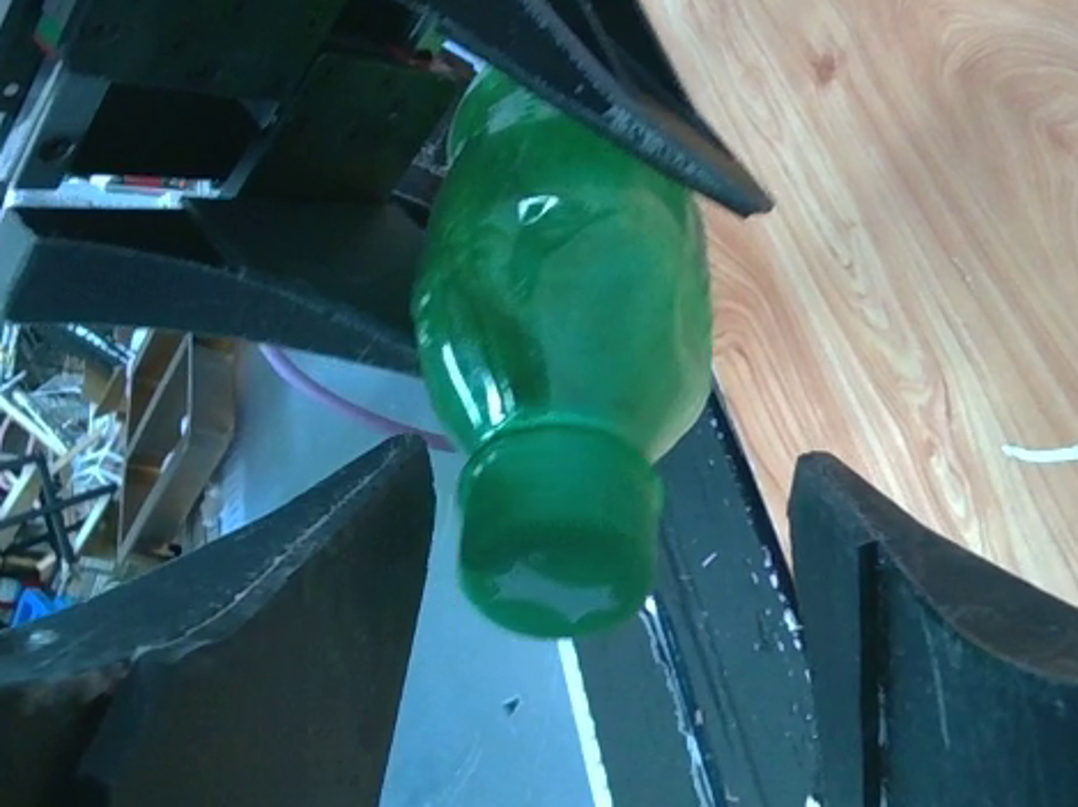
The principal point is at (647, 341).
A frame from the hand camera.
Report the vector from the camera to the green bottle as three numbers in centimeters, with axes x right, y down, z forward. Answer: [-1.4, -1.0, 16.7]
